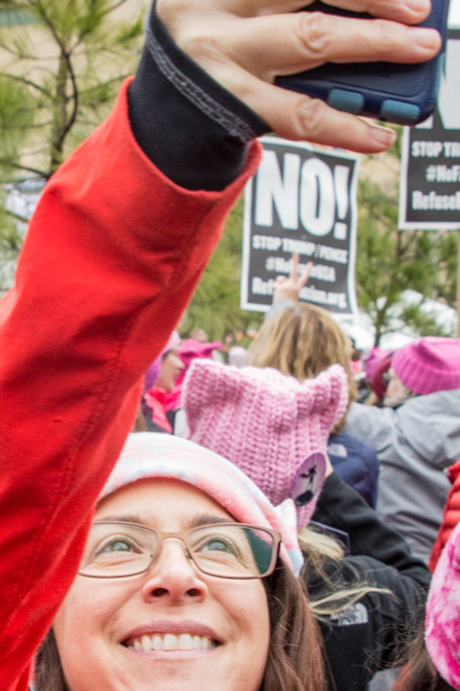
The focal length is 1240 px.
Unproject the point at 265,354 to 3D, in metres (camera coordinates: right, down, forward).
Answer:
(0.12, 0.03, 4.12)

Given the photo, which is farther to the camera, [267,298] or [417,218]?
[267,298]

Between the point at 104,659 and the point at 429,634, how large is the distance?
0.64 meters

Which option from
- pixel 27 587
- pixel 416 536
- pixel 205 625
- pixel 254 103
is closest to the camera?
pixel 254 103

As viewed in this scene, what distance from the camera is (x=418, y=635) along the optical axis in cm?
215

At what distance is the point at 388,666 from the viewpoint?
3065 millimetres

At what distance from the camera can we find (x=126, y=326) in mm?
831

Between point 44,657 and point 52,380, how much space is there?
2.78ft

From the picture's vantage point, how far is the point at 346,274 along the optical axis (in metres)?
7.59

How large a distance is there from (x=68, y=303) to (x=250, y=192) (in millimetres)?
6894

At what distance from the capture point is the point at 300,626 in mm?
1689

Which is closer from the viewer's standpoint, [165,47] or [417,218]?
[165,47]

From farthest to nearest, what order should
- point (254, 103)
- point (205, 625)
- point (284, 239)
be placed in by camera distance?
point (284, 239), point (205, 625), point (254, 103)

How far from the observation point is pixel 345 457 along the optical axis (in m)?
4.09

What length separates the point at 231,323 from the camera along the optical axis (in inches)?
699

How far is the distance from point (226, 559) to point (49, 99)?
8253mm

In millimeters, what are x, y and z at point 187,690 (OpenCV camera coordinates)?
(-51, 411, 1451)

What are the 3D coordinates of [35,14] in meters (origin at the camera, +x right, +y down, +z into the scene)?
(-1.44, -2.43, 9.33)

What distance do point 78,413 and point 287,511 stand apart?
1828 mm

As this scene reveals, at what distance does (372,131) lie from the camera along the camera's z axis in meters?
0.80

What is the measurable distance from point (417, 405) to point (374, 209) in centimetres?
1354

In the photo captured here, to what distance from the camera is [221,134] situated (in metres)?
0.78

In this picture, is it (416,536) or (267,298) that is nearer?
(416,536)
